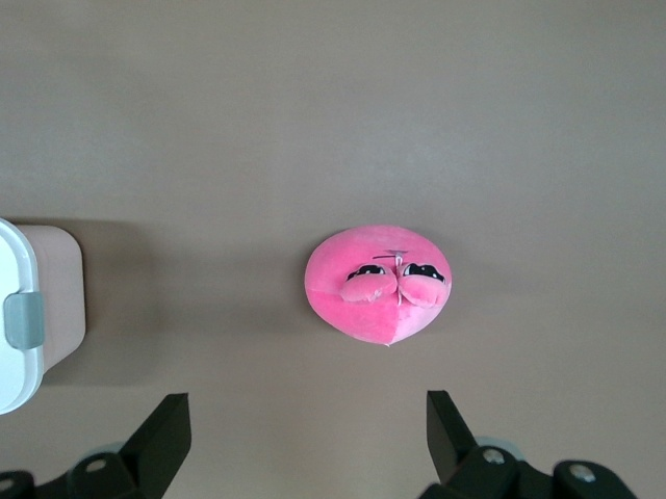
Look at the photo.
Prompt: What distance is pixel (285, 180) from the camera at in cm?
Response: The depth is 58.6cm.

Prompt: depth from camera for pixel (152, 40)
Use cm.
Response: About 56.0cm from the camera.

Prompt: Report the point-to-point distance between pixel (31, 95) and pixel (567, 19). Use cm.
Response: Roughly 76.4cm.

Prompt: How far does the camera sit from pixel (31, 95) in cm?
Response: Around 56.9cm.

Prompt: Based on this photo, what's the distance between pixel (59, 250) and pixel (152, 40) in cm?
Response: I'd say 31.7cm.

